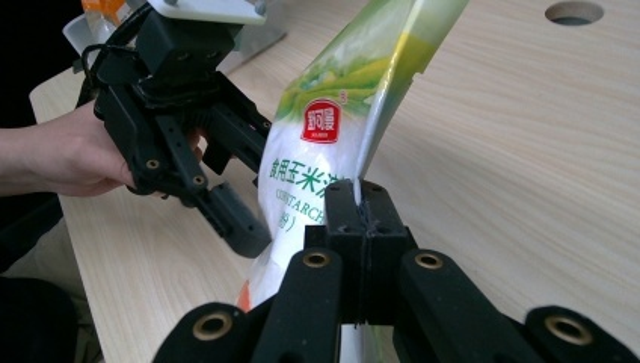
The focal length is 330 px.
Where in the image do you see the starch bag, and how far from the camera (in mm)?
(317, 159), 134 mm
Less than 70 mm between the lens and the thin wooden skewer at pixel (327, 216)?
Not in the image.
